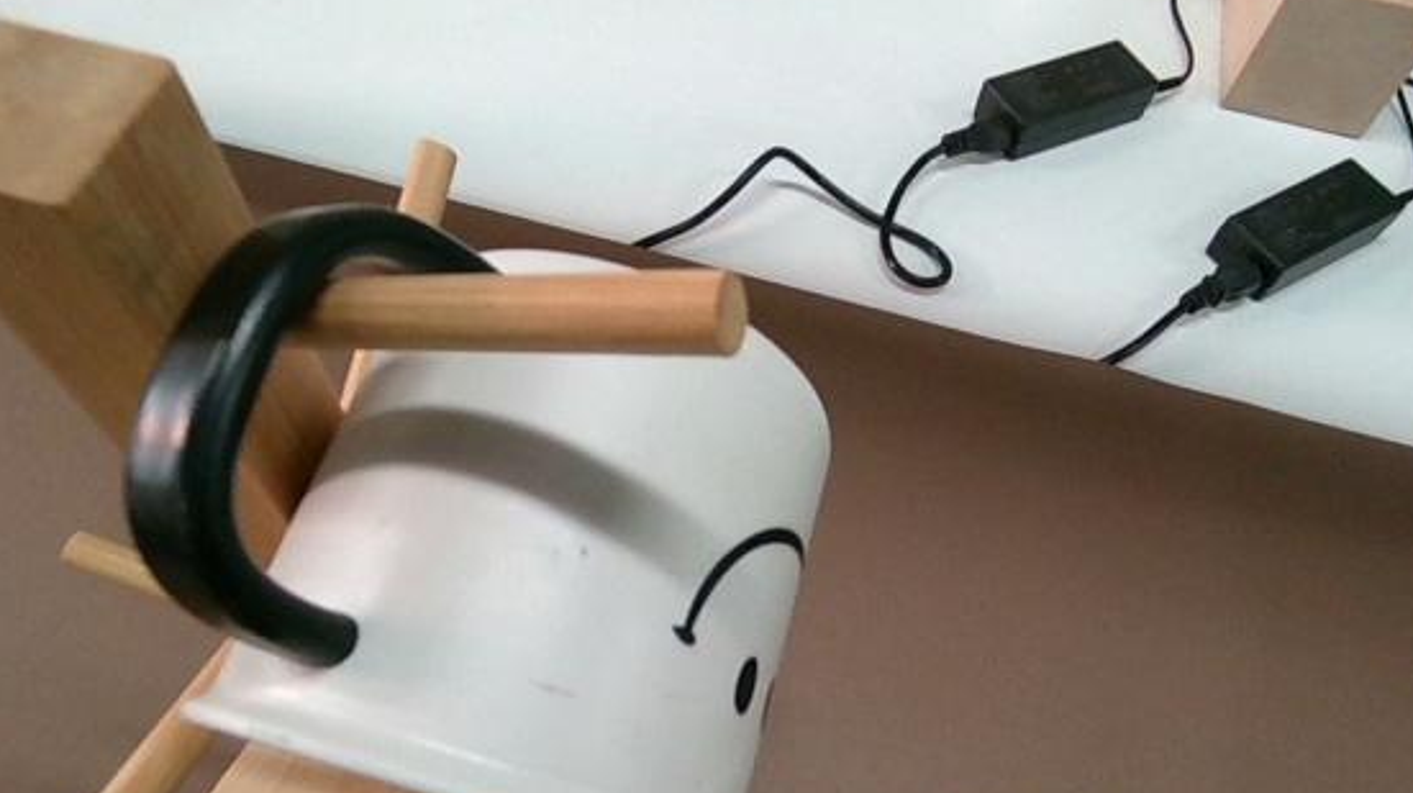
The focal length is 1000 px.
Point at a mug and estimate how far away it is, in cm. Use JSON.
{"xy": [521, 606], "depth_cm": 13.7}
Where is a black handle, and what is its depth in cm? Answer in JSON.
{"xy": [270, 278], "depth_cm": 12.0}
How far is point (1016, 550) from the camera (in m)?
0.469
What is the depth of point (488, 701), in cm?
13.4
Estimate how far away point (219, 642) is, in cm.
42.0
